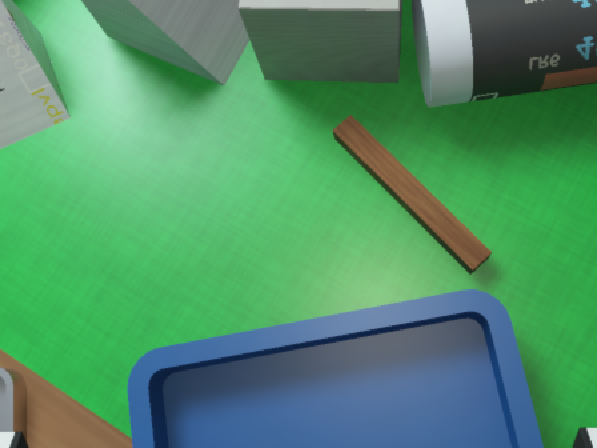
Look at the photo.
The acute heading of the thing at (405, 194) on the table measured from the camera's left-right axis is 49 deg.
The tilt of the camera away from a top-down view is 17 deg.
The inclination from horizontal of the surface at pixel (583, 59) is 63 deg.
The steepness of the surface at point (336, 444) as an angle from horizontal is 0 deg.
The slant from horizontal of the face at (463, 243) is 0 deg.
